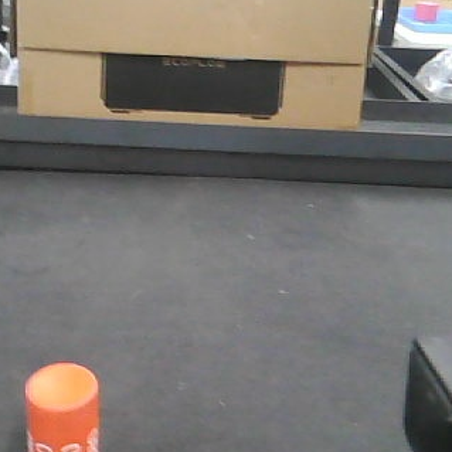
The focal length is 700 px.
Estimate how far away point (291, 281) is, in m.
0.728
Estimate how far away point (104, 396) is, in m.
0.557
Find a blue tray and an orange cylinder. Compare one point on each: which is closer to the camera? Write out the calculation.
Blue tray: pixel (451, 23), depth ≈ 233.1 cm
Orange cylinder: pixel (64, 388), depth ≈ 44.7 cm
Comparison: 44.7 < 233.1
Closer: orange cylinder
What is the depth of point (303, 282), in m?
0.726
